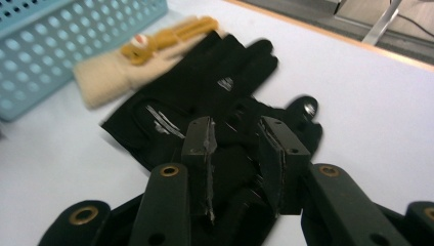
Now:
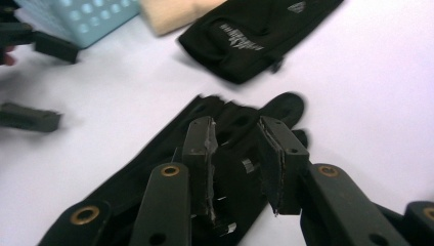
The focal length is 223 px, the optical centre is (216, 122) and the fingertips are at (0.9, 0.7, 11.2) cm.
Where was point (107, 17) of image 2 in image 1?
[36, 89]
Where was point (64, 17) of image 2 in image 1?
out of view
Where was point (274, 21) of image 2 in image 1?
[205, 97]
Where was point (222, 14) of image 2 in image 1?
[150, 94]
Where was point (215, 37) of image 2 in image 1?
[140, 121]
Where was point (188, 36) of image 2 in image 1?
[115, 119]
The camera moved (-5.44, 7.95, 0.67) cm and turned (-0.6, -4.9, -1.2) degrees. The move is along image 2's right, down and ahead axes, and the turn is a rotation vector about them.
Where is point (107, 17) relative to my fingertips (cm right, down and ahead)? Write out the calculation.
Same point in image 1: (36, 89)
Lens distortion: small
Corrected for the turn = (36, 89) rotated by (0.6, 4.9, 1.2) degrees = (66, 85)
Shift in y = 85 - 17 = 68 px
Pixels from centre = 85 - 122 = -37 px
Depth = (focal length × move down - pixels from centre × move ahead) / shift = (223 × 7.95 - (-37) × 0.67) / 68 = (1772.85 - (-24.79)) / 68 = 1797.64 / 68 = 26.4 cm
Right of the camera = (x - centre x) × depth / focal length = (107 - 216) × 26.4 / 223 = -12.9 cm
Down from the camera = (y - centre y) × depth / focal length = (17 - 122) × 26.4 / 223 = -12.4 cm
Offset = (right, down, depth) - fingertips = (-12.9, -12.4, 26.4) - (0.9, 0.7, 11.2) = (-13.8, -13.1, 15.2) cm
Between the fingers? no
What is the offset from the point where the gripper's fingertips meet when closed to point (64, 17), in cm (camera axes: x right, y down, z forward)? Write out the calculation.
Same point in image 1: out of view, so can't triangulate
Estimated depth ≈ 23.1 cm
Right of the camera ≈ -15.9 cm
Down from the camera ≈ -11.0 cm
Offset = (right, down, depth) - fingertips = (-15.9, -11.0, 23.1) - (0.9, 0.7, 11.2) = (-16.8, -11.7, 11.9) cm
Between the fingers? no
